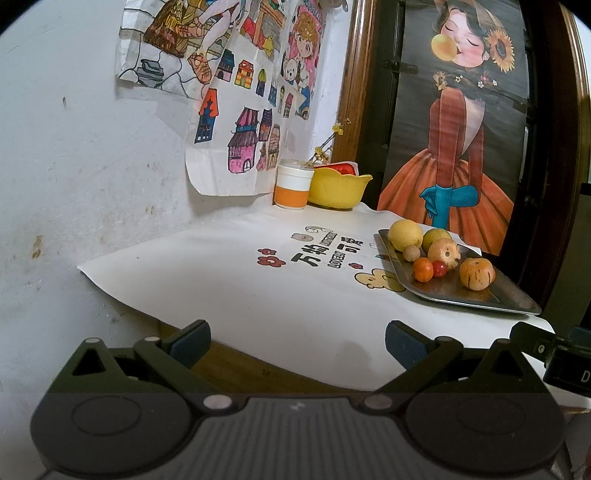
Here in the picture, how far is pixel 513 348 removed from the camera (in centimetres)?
7.5

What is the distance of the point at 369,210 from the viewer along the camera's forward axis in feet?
2.590

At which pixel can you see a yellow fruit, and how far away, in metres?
(405, 235), 0.399 metres

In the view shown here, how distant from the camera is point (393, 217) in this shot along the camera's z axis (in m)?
0.731

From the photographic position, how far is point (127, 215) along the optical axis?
245 mm

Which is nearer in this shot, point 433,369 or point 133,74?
point 433,369

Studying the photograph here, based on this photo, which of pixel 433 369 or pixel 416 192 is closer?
pixel 433 369

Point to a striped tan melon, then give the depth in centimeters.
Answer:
[477,274], 28.7 centimeters

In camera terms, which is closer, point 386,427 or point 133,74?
point 386,427

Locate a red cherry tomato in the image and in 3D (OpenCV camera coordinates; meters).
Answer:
(439, 268), at (0.186, 0.017, 0.327)

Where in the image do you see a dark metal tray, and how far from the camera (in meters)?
(506,295), 0.296 meters

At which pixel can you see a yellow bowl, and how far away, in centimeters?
(339, 189), 64.1 centimeters

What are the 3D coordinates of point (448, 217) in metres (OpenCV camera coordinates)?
(0.598, -0.152, 0.961)

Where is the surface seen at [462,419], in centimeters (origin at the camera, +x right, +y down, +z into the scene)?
(3.7, 3.7, 4.5)

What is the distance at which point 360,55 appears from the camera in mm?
678

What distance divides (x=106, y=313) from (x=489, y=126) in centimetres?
126.1

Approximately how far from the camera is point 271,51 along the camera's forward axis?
15.85 inches

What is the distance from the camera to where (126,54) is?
0.165m

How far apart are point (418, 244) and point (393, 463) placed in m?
0.401

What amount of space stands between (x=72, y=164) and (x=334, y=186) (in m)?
0.554

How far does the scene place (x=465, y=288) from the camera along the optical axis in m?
0.308

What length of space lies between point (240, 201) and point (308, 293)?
29.0 centimetres
